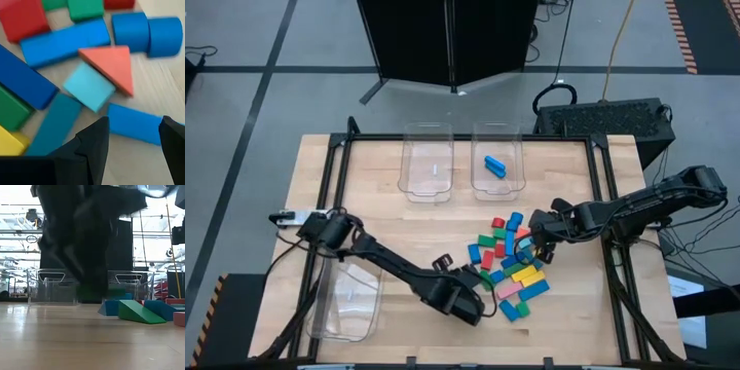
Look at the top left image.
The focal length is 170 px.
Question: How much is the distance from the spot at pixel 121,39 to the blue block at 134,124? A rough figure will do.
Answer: It's about 76 millimeters.

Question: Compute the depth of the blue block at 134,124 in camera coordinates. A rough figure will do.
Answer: Estimated at 143 millimeters.

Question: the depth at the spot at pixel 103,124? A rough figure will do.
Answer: Somewhere near 89 millimeters.

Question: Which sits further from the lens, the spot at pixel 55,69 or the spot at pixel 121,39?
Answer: Probably the spot at pixel 55,69.

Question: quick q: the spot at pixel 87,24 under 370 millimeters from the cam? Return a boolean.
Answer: True

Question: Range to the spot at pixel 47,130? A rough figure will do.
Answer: I'd say 152 millimeters.

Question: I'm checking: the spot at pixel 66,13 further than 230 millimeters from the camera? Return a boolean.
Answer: False

